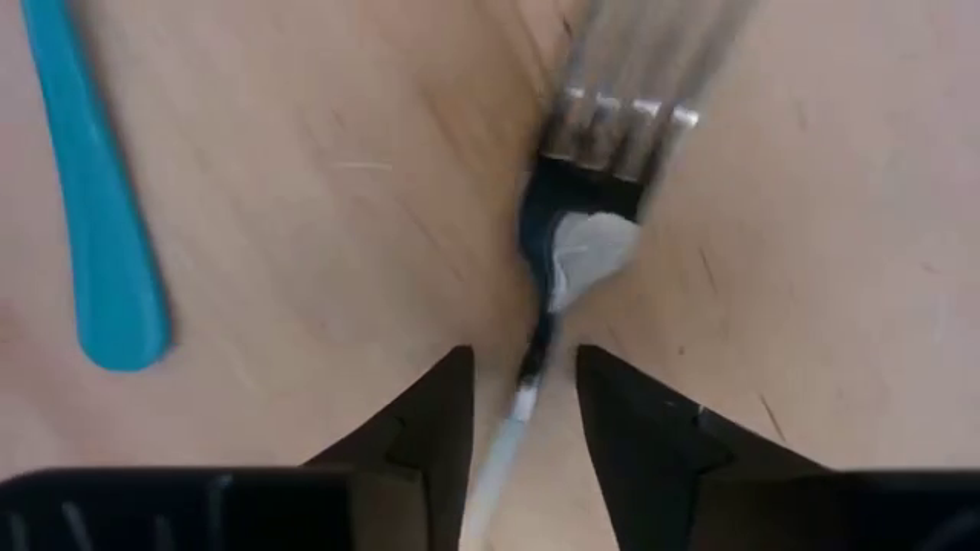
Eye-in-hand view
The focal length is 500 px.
> Looking at the image, does the blue handle near (94,215) sit to the right of the end effector? Format: JSON
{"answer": false}
> Which side of the fingers is the silver-tined fork near (622,114) on, and how far over in centimetres? Format: JSON Count right as positive.
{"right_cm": 1.4}
> Tell me how far into the scene the silver-tined fork near (622,114) sits, measured from the camera. In centimetres, please. Format: JSON
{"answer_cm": 9.1}
